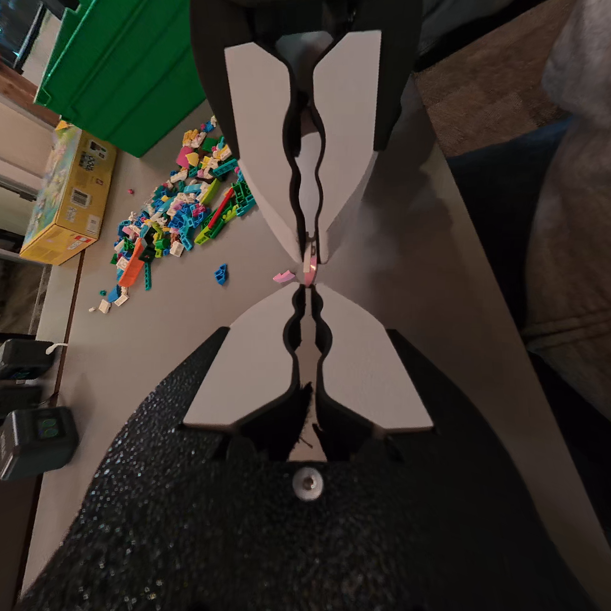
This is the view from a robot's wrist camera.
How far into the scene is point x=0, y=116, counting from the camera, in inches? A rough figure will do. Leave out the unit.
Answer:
130
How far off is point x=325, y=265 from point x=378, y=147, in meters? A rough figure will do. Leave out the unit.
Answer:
0.10
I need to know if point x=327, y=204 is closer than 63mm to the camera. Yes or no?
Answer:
no
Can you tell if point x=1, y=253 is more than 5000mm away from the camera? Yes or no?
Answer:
no
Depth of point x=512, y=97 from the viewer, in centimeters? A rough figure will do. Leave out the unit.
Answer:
82
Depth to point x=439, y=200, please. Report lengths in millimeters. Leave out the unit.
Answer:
164
